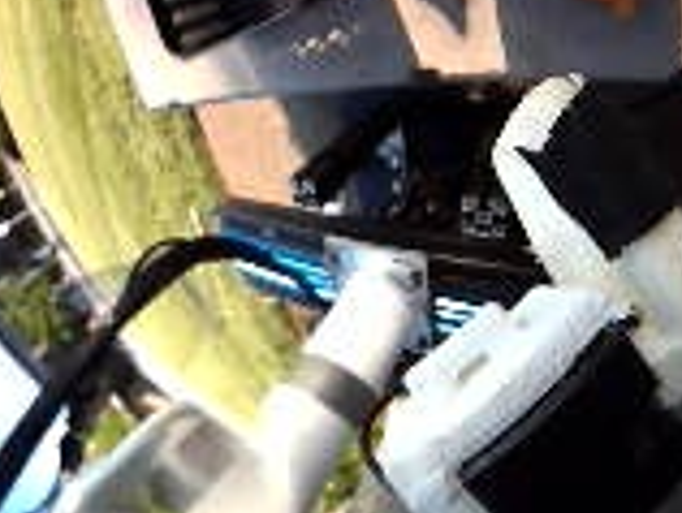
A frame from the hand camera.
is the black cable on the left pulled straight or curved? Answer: it's curved, bending over in an arc.
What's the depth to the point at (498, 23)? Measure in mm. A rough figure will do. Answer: 299
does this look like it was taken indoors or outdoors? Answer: it looks like it's outdoors, with sunlit grass in the background.
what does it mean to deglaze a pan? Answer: adding liquid to loosen the browned bits
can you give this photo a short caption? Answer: a blurry close-up of a white and black gripper by some dark gear, with sunny grass behind it.
